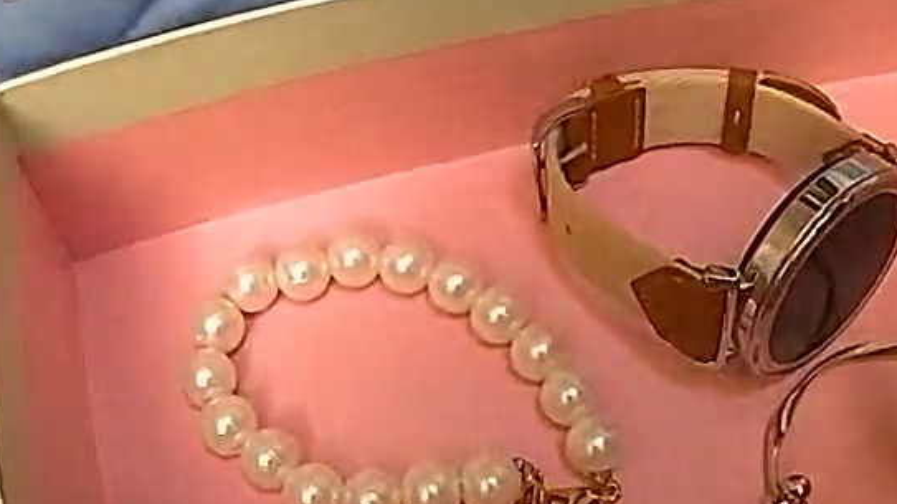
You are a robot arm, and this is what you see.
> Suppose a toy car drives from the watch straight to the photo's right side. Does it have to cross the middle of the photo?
no
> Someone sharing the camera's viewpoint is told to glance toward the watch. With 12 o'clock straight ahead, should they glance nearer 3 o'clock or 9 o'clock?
3 o'clock
